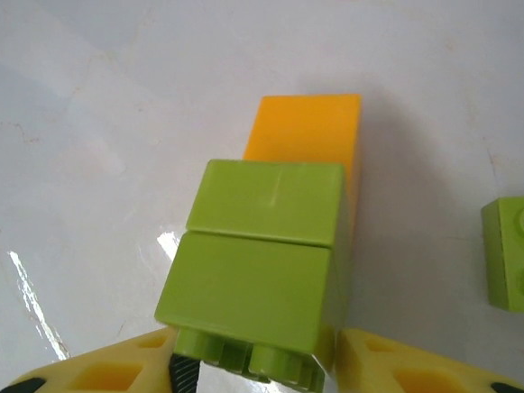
Would the left-right distance between the lime-green brick at (280, 202) and the green toy block at (517, 221) start shrinking if the lime-green brick at (280, 202) rolled toward the left of the picture?
(A) no
(B) yes
Answer: A
If x-coordinates increased from the right edge toward the left edge, would the lime-green brick at (280, 202) have a higher x-coordinate than the green toy block at (517, 221)?
(A) yes
(B) no
Answer: A
